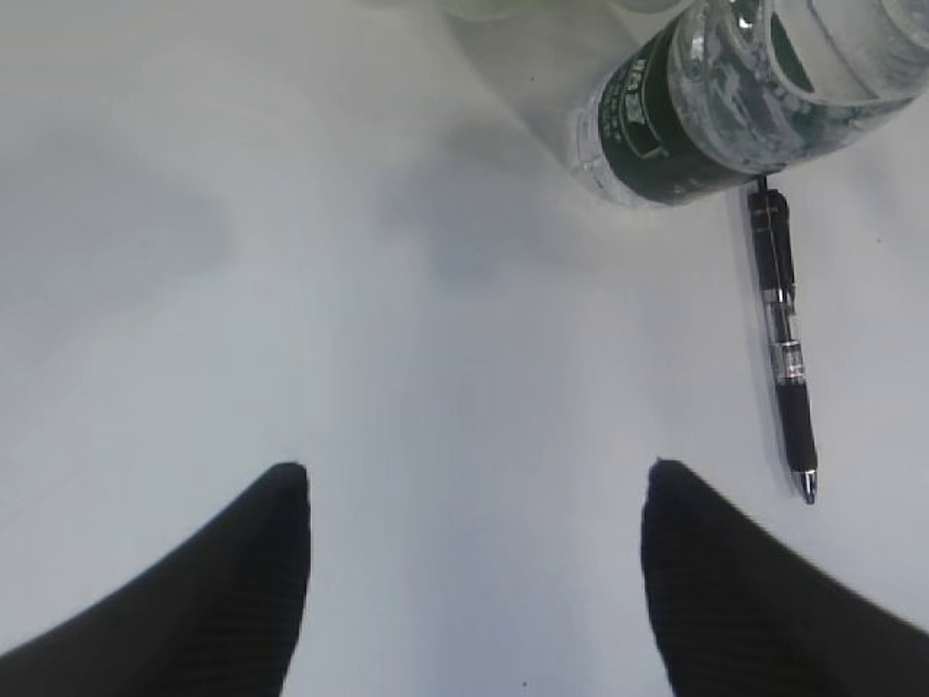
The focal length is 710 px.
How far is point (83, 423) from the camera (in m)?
0.252
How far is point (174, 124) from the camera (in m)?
0.259
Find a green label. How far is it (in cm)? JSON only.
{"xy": [653, 156], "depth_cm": 24.2}
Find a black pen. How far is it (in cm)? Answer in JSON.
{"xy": [770, 209], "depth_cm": 30.6}
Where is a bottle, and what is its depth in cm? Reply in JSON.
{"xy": [749, 87], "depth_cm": 19.0}
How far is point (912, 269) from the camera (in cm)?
33.2
